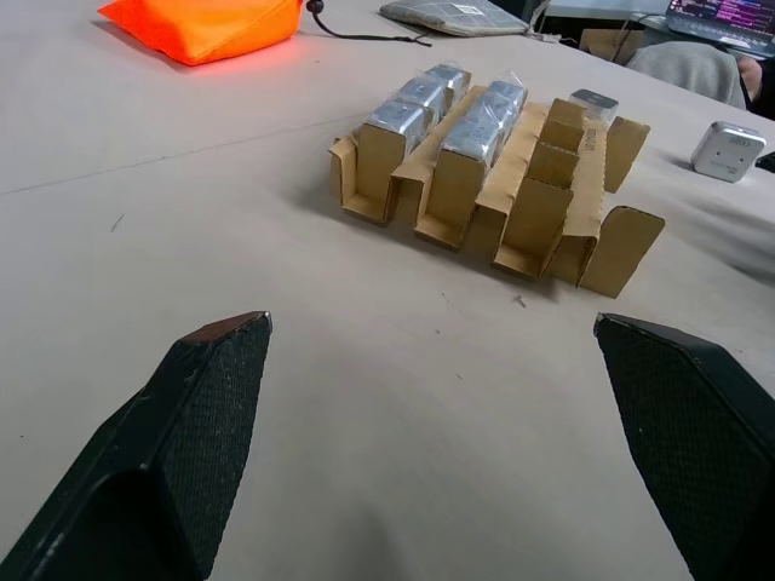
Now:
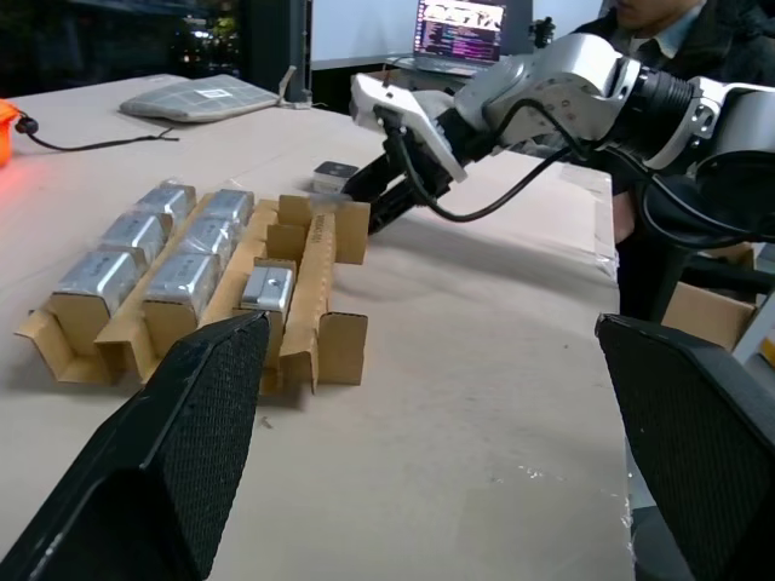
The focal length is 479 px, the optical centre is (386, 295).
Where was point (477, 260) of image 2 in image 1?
[746, 223]
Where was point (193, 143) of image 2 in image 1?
[443, 53]
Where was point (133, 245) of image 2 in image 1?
[425, 105]
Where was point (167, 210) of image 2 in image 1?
[450, 85]
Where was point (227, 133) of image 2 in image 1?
[474, 50]
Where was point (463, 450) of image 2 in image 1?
hidden
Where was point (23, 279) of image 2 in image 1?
[307, 126]
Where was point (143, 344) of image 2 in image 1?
[427, 192]
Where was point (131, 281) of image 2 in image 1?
[417, 137]
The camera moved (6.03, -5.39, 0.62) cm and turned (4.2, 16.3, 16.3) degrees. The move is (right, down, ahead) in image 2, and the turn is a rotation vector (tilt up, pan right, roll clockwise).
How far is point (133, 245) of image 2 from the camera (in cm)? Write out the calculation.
In image 1: (425, 105)
Lens distortion: small
Without the rotation = (425, 105) rotated by (-4.2, -16.3, -16.3) degrees = (239, 155)
Parallax in x = 239 - 133 = 106 px
Pixels from centre = 239 - 386 = -147 px
Depth = (focal length × move right - pixels from centre × move ahead) / parallax = (479 × 6.03 - (-147) × 0.62) / 106 = (2888.37 - (-91.14)) / 106 = 2979.51 / 106 = 28.1 cm
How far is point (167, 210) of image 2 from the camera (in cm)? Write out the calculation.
In image 1: (450, 85)
Lens distortion: small
Without the rotation = (450, 85) rotated by (-4.2, -16.3, -16.3) degrees = (258, 132)
Parallax in x = 258 - 167 = 91 px
Pixels from centre = 258 - 386 = -128 px
Depth = (focal length × move right - pixels from centre × move ahead) / parallax = (479 × 6.03 - (-128) × 0.62) / 91 = (2888.37 - (-79.36)) / 91 = 2967.73 / 91 = 32.6 cm
